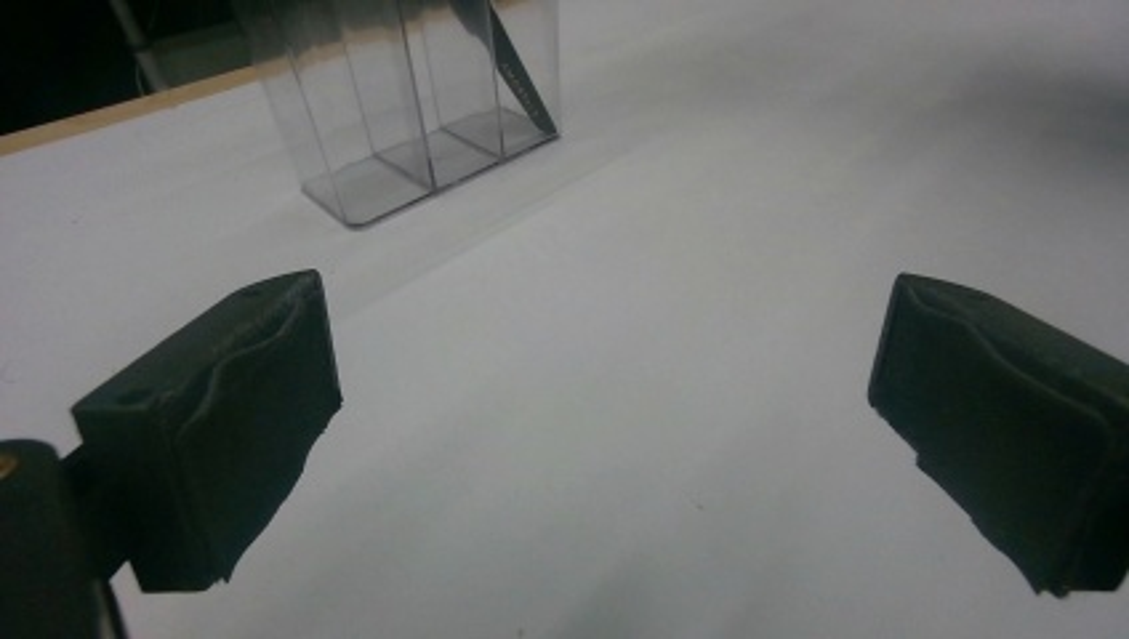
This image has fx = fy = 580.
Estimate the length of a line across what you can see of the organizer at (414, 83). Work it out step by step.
Real span ≈ 13.6 cm
Opposite edges: (275, 113), (557, 113)
Span in the image = 557 - 275 = 282 px
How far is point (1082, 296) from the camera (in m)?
0.214
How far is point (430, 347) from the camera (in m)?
0.204
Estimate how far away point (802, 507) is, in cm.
15.6
